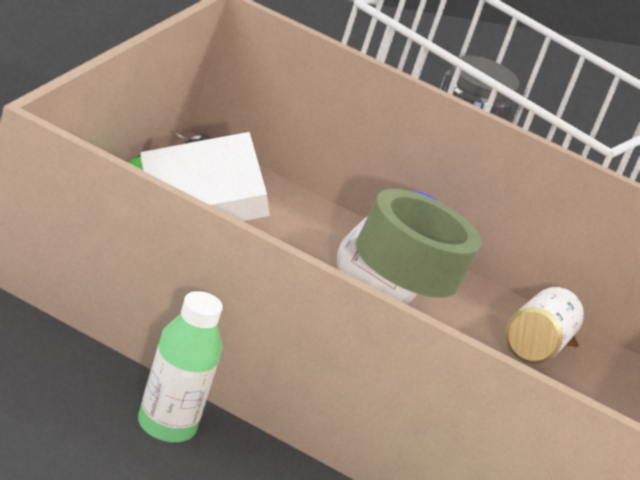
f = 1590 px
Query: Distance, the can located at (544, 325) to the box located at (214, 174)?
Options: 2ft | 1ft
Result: 1ft
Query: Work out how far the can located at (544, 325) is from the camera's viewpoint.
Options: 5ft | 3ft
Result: 5ft
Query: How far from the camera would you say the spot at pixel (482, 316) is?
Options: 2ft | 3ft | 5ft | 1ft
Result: 5ft
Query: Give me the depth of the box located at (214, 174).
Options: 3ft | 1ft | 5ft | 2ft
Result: 5ft
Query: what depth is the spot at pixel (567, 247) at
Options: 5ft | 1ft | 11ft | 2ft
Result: 5ft
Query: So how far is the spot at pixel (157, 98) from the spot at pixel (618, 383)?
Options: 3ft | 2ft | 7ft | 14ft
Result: 2ft
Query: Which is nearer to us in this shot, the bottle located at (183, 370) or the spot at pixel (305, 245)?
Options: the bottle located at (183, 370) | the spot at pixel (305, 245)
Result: the bottle located at (183, 370)
